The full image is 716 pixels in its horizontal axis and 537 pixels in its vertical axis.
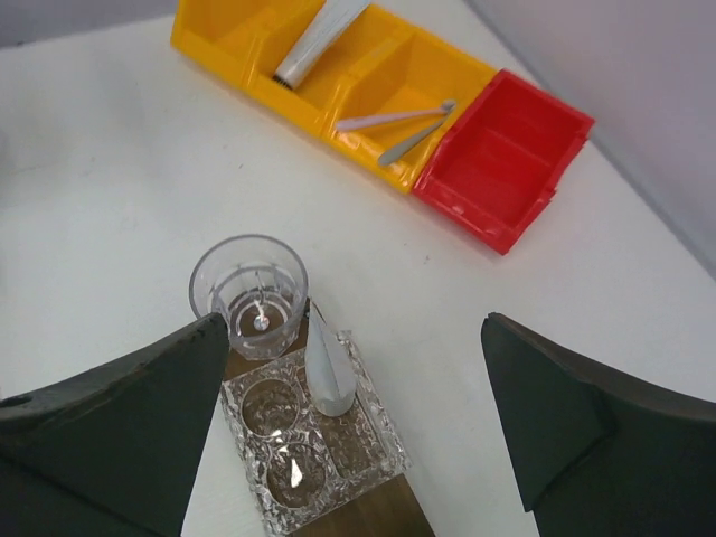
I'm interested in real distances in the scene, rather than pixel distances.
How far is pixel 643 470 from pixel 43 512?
0.092 meters

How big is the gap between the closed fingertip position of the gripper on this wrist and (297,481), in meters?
0.166

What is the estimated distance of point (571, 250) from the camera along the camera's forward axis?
1.618ft

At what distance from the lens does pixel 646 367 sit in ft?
1.433

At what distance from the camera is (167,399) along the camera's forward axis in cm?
10.2

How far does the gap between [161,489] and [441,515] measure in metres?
0.322

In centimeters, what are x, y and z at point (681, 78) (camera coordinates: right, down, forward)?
(35.6, -21.3, 47.6)

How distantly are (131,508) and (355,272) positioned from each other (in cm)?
37.3

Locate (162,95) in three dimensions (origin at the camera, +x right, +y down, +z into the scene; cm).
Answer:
(-24.6, -22.0, 53.9)

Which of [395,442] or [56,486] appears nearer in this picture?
[56,486]

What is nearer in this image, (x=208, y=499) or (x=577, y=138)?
(x=208, y=499)

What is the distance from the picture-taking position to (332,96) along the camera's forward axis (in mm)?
475

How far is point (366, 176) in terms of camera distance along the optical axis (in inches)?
20.20

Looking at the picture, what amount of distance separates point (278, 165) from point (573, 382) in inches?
18.35

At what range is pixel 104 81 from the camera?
21.30 inches

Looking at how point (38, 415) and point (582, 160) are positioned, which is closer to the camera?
point (38, 415)

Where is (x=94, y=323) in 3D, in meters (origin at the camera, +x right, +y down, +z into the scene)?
(-0.248, 0.049, 0.404)

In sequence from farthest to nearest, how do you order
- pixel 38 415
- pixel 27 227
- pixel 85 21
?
pixel 85 21 > pixel 27 227 > pixel 38 415

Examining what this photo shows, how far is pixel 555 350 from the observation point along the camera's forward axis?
0.106 m

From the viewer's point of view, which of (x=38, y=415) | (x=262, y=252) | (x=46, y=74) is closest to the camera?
(x=38, y=415)

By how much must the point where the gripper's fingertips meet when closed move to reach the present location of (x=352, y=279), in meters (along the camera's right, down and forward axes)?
(-0.006, -0.010, 0.301)

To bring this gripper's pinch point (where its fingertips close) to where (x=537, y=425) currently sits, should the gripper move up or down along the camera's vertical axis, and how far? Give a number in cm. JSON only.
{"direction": "down", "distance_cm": 2.0}

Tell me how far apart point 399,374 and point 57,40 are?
24.04 inches

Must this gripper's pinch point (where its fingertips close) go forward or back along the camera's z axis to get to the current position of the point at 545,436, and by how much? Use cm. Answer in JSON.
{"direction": "back", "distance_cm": 4.9}

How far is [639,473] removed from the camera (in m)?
0.067

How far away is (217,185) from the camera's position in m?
0.487

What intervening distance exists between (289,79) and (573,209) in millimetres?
377
